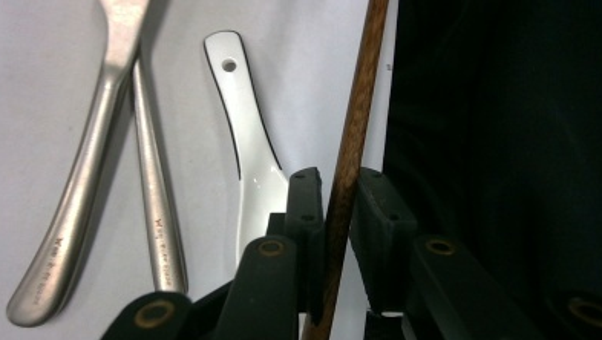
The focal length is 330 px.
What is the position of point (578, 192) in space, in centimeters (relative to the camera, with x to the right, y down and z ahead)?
(15.4, 1.2, 17.9)

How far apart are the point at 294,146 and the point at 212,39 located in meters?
0.061

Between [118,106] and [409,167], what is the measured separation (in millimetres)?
167

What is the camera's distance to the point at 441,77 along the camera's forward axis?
0.722ft

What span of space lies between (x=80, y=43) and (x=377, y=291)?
0.521 feet

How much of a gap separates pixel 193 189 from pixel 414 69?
158mm

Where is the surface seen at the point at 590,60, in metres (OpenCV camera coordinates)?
(0.169, -0.064, 0.190)

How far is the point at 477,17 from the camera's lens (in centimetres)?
21.9

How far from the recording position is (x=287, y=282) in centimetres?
6.0

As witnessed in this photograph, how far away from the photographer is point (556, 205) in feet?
0.586

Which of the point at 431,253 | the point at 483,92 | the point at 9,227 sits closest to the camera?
the point at 431,253

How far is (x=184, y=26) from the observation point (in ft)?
0.504

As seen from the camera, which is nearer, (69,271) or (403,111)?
(69,271)

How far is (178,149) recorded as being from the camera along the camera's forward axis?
152 mm

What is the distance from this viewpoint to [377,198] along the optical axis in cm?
8.6

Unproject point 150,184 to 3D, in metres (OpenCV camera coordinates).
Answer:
(-0.066, 0.006, 0.148)

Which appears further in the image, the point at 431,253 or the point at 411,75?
the point at 411,75

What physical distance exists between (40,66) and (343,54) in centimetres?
13.5

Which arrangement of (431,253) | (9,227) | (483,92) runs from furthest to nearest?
(483,92)
(9,227)
(431,253)

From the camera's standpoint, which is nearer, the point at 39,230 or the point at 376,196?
the point at 376,196

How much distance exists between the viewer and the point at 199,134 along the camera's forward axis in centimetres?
15.3

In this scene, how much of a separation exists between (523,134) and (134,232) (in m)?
0.213

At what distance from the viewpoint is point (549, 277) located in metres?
0.176
